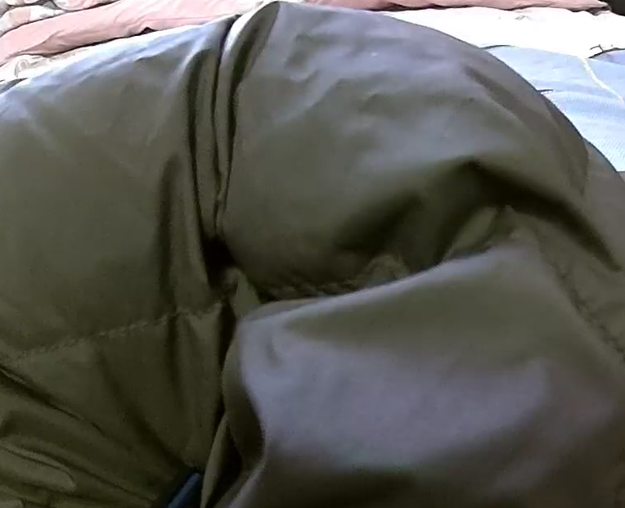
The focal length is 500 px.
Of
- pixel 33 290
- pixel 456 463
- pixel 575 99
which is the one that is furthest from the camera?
pixel 575 99

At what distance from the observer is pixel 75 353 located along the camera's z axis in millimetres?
90

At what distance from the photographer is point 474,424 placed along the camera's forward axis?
58 mm

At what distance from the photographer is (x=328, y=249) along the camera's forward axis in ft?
0.28

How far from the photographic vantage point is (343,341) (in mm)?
71

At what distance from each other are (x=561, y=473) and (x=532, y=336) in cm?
1.9

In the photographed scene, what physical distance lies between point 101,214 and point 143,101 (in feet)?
0.09

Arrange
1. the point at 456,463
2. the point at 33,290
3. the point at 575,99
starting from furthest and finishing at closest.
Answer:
1. the point at 575,99
2. the point at 33,290
3. the point at 456,463

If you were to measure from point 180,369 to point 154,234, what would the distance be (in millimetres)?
27

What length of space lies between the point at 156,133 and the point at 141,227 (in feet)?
0.06

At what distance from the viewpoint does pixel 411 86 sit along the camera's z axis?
0.297ft

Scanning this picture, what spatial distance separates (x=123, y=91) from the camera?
10.3 centimetres

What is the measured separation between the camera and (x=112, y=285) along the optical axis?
94mm

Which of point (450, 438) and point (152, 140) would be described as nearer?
point (450, 438)

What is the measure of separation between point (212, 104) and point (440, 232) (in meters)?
0.06

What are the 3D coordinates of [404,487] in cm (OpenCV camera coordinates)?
(1.1, 2.9, 5.7)

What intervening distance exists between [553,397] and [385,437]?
0.074ft

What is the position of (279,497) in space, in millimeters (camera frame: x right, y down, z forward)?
(-6, 32, 62)

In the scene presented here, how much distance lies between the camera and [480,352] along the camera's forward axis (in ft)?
0.21

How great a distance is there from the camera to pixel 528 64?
45.4 cm

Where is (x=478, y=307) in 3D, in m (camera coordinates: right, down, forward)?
(0.023, 0.007, 0.065)

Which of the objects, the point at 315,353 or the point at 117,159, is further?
the point at 117,159

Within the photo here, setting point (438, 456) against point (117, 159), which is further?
point (117, 159)
